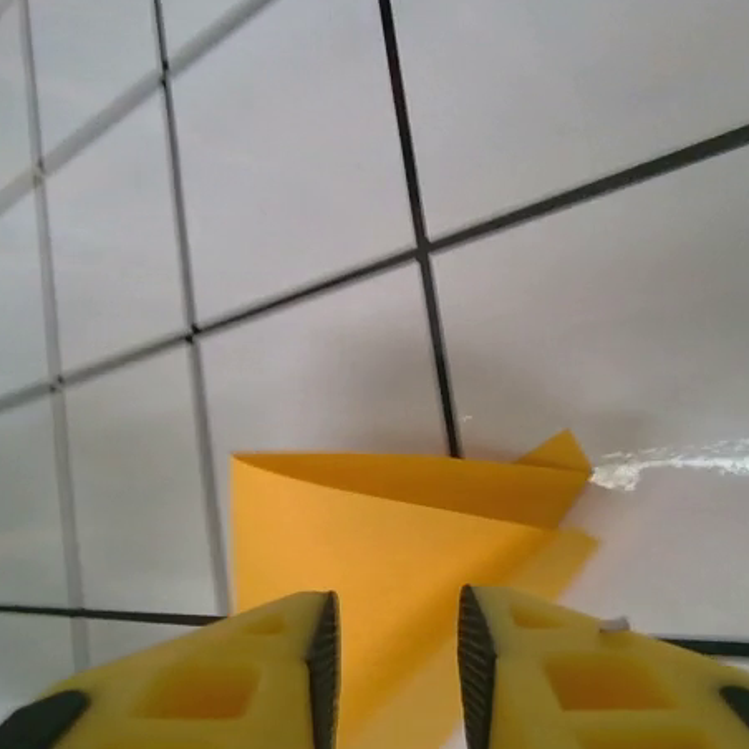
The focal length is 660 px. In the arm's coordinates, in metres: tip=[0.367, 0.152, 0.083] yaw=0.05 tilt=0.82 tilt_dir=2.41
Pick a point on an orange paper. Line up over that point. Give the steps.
Orange paper: pixel (383, 531)
Where the gripper would land: (581, 550)
Gap right in the image ≈ -0.033 m
Gap up in the image ≈ 0.006 m
Image right, in the arm's axes = (cos(yaw), sin(yaw)) = (cos(0.05), sin(0.05)) = (0.999, 0.050)
Image up, in the arm's axes = (-sin(yaw), cos(yaw)) = (-0.050, 0.999)
Move = gap right × image right + gap up × image up = -0.033 × (0.999, 0.050) + 0.006 × (-0.050, 0.999) = (-0.033, 0.004) m
Target = tip + move = (0.367, 0.152) + (-0.033, 0.004) = (0.334, 0.156) m
Distance to move = √((-0.033)² + 0.004²) = 0.033 m
Lined up before moving (within 0.02 m)? 0.033 ≥ 0.02, so no
